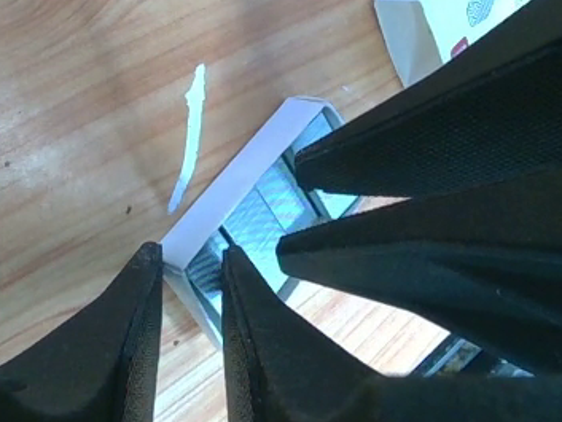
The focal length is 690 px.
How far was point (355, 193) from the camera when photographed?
0.157m

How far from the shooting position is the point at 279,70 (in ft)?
0.558

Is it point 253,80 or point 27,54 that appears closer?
point 27,54

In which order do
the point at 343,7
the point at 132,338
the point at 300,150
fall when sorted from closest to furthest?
the point at 132,338
the point at 300,150
the point at 343,7

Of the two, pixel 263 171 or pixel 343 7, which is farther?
pixel 343 7

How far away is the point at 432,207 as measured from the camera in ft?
0.382

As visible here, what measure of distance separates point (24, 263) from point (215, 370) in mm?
61

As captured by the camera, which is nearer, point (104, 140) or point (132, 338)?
point (132, 338)

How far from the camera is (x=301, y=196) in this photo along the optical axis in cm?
16.5

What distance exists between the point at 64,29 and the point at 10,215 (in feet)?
0.125

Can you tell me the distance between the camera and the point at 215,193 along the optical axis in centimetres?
15.8

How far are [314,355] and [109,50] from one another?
8.1 centimetres

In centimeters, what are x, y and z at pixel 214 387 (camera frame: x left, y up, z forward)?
(1.7, -4.4, 17.5)

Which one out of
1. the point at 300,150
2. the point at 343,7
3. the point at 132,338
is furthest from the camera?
the point at 343,7

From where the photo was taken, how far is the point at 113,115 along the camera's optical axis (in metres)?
0.141

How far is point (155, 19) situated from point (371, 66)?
0.071 m

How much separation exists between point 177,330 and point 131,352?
0.076 meters

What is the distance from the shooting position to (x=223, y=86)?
0.159 m

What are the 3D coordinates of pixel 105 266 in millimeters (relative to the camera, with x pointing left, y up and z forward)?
(38, -12, 147)

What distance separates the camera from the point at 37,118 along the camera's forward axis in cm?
12.9

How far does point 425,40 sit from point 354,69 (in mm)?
20

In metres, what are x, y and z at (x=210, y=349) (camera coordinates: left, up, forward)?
(0.018, -0.034, 0.172)

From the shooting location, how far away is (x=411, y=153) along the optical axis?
0.139 meters
